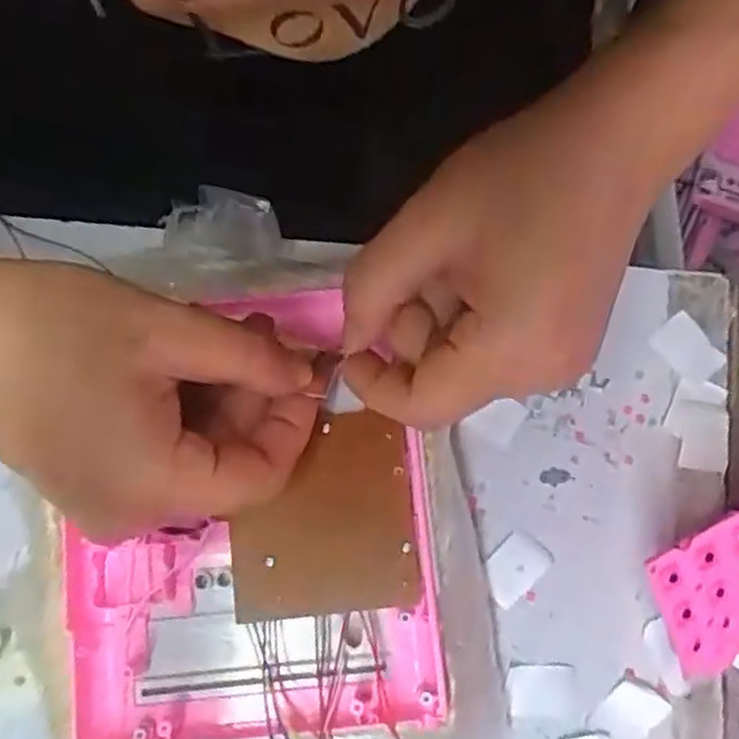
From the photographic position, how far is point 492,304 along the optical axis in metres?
0.228

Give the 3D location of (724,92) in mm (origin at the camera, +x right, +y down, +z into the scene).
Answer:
(119, -92, 265)

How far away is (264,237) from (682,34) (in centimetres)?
17.1

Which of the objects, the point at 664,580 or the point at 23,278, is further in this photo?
the point at 664,580

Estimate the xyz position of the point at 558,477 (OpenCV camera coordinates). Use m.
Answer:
(0.080, 0.046, 0.326)

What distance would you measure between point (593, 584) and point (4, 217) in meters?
0.301

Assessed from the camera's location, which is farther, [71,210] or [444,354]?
[71,210]

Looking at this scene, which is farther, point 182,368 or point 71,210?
point 71,210

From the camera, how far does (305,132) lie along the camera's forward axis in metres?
0.557

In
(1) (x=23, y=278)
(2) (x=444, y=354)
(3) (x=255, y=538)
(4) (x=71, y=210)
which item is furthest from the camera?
(4) (x=71, y=210)

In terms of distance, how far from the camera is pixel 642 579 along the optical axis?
1.040ft

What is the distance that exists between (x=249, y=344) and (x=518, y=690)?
179 millimetres

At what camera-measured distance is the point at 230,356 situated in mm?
241

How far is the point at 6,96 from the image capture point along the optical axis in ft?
1.432

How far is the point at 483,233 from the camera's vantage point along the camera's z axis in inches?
9.05

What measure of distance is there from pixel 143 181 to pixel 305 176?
0.112 meters

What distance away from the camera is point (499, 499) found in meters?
0.325

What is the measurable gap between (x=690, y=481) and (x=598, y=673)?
0.089 metres

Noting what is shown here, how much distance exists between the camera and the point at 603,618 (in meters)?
0.313

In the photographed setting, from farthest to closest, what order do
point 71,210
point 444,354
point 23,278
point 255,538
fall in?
1. point 71,210
2. point 255,538
3. point 444,354
4. point 23,278

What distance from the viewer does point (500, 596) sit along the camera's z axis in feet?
1.030

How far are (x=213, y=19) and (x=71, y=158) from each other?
0.248 meters

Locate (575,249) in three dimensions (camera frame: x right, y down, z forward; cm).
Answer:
(6.2, -3.5, 23.5)
